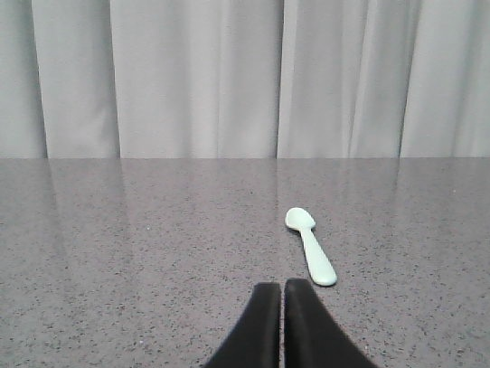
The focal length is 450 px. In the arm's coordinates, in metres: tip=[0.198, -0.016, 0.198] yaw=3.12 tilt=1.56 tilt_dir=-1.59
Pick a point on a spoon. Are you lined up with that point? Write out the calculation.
Spoon: pixel (298, 219)
Spot straight below the gripper: below the picture
Offset right in the picture ≈ 0.029 m
Offset up in the picture ≈ 0.352 m
Picture right, in the arm's axes = (cos(yaw), sin(yaw)) = (cos(3.12), sin(3.12)) = (-1.000, 0.022)
Picture up, in the arm's axes = (-sin(yaw), cos(yaw)) = (-0.022, -1.000)
Move = offset right × picture right + offset up × picture up = 0.029 × (-1.000, 0.022) + 0.352 × (-0.022, -1.000) = (-0.037, -0.351) m
Goal = tip + move = (0.198, -0.016) + (-0.037, -0.351) = (0.161, -0.367) m
Length of the move = √((-0.037)² + (-0.351)²) = 0.353 m
Lined up (within 0.02 m)? 0.353 ≥ 0.02, so no
